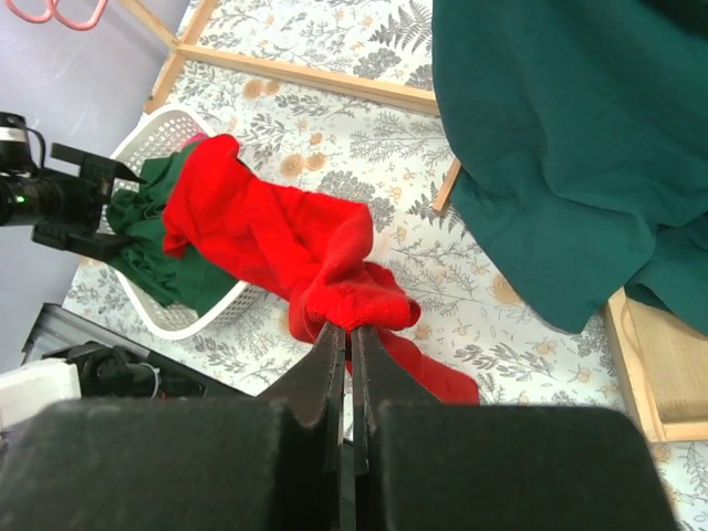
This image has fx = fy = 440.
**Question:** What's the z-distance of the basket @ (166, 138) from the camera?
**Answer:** I'd say 721 mm.

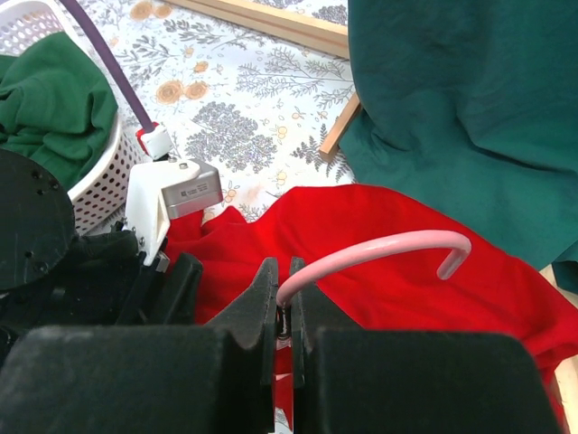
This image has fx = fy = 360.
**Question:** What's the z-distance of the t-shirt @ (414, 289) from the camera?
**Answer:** I'd say 281 mm.

